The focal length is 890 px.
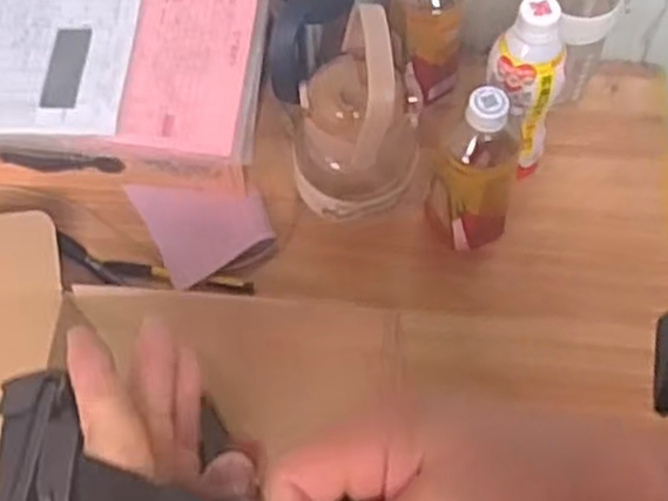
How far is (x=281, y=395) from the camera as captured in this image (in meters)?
0.735

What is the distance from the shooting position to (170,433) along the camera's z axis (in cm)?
37.0

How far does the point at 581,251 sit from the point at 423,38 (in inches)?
9.54

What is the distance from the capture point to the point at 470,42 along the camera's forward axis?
0.895 m

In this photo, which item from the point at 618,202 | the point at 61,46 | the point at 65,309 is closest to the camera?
the point at 65,309

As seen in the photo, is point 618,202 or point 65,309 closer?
point 65,309

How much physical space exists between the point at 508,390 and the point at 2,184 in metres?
0.495

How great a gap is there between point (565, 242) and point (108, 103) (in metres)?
0.427

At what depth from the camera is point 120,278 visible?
80.6cm

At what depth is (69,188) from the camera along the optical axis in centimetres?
83.2

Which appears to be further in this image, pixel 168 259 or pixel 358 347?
pixel 168 259

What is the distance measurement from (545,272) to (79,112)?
430mm

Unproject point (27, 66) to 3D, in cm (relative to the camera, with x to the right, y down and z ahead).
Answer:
(-26.8, -16.1, 77.8)

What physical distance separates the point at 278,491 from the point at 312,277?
18.86 inches

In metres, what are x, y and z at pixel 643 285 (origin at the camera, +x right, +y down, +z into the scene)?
(0.267, 0.030, 0.770)

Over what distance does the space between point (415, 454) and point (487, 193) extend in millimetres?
429

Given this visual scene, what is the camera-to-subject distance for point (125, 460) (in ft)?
1.082

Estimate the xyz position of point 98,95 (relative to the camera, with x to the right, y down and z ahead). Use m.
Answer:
(-0.202, -0.133, 0.764)

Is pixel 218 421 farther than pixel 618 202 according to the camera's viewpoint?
No

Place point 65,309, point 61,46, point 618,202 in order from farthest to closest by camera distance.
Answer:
point 618,202 > point 61,46 > point 65,309

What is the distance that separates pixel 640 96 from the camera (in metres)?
0.873

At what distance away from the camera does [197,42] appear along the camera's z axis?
0.787 meters

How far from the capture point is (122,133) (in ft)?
2.466
